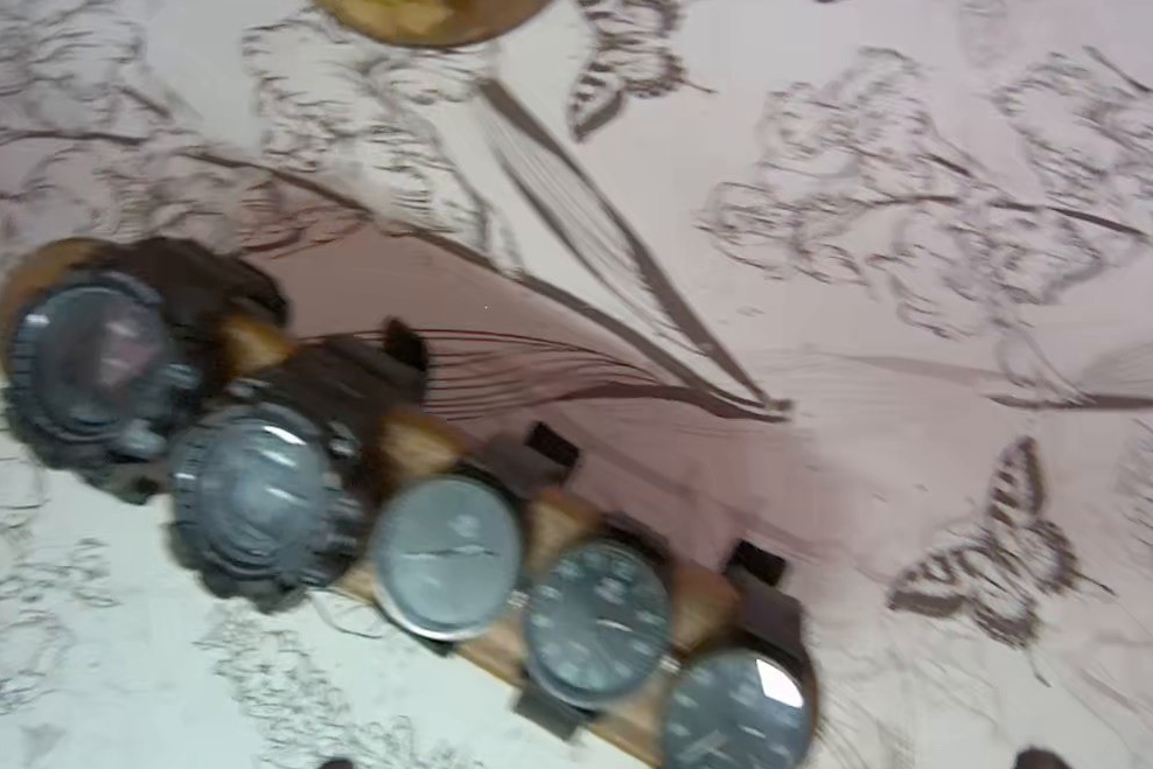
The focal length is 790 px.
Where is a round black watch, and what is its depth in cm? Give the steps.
Pixel: (113, 362)
Opposite edges: (46, 285), (201, 405)
Span in pixels = √((201 − 46)² + (405 − 285)²) = 196 px
Actual span ≈ 4.9 cm
Distance = focal length × actual span ÷ span in pixels = 790 × 4.9 ÷ 196 = 19.8 cm
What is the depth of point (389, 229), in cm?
32.6
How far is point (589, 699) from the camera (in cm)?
20.6
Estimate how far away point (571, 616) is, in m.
0.208
